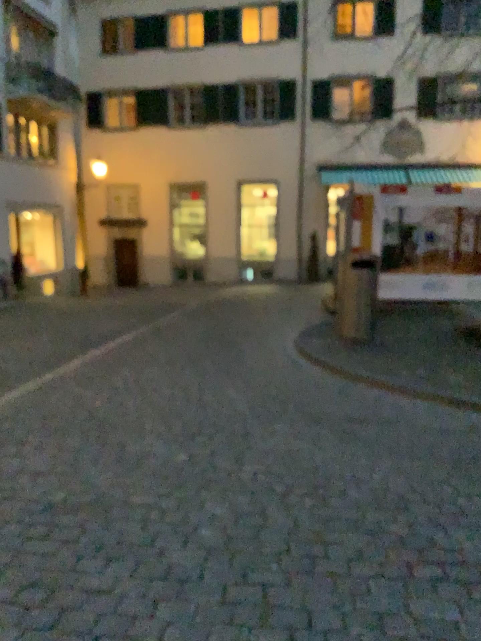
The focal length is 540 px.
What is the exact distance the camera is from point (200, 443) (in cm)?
381

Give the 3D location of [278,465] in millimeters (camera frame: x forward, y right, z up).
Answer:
(3441, 244, -964)

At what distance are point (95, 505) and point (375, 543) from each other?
145cm

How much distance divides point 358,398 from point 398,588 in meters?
2.66

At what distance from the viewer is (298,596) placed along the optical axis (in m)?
2.16

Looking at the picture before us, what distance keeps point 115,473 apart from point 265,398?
71.4 inches

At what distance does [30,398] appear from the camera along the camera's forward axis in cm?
492

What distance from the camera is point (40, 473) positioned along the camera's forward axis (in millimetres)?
3324

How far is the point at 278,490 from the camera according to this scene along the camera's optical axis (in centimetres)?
310

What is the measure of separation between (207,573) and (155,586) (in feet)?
0.74

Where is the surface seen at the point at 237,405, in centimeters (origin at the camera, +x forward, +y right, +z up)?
(462, -1, -78)

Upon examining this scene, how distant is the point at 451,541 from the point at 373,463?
93cm

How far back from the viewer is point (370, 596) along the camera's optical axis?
85.5 inches

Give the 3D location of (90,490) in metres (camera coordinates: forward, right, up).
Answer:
(3.08, -0.84, -1.00)

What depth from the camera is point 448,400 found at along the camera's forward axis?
15.4ft

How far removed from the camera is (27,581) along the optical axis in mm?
2268

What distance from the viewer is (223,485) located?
10.3 ft
